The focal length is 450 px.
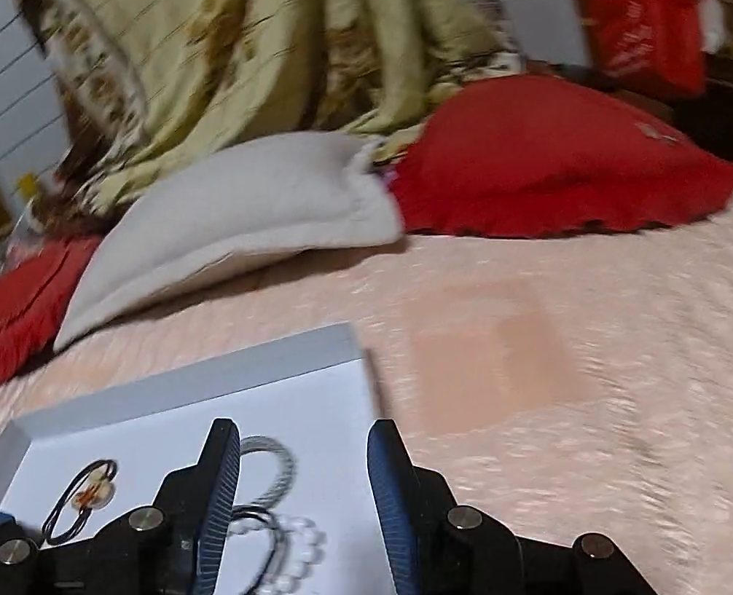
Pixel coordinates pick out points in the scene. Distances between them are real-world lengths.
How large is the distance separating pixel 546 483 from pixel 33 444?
425mm

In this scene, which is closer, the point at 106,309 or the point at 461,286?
the point at 461,286

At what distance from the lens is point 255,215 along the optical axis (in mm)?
416

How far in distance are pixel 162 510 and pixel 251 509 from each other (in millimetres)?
172

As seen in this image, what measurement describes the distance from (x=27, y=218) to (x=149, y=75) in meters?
0.467

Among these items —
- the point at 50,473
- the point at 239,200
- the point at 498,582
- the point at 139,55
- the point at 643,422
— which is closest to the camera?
the point at 498,582

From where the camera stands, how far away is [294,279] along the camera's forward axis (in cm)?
44.3

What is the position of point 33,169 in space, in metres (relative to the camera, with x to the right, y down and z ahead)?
(-0.975, -0.408, 1.038)

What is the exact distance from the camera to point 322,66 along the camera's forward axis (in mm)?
865

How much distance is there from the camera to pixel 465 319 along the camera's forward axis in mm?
311

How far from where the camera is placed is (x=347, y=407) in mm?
279

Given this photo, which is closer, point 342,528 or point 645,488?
point 645,488

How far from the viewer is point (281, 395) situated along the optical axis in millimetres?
304

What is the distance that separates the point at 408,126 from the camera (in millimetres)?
943

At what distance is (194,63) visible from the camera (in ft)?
2.737

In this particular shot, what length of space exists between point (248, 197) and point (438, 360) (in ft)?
0.839

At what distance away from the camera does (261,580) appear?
185mm

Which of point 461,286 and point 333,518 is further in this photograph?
point 461,286

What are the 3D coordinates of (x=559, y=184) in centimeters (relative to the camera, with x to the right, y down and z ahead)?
(18.2, -10.5, 38.4)

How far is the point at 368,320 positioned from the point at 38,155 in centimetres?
125.3

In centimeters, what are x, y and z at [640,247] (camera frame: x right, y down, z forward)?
(23.4, -4.4, 32.8)

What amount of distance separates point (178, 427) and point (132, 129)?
0.906 meters

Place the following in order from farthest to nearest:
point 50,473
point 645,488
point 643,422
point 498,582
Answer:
point 50,473 > point 643,422 > point 645,488 > point 498,582
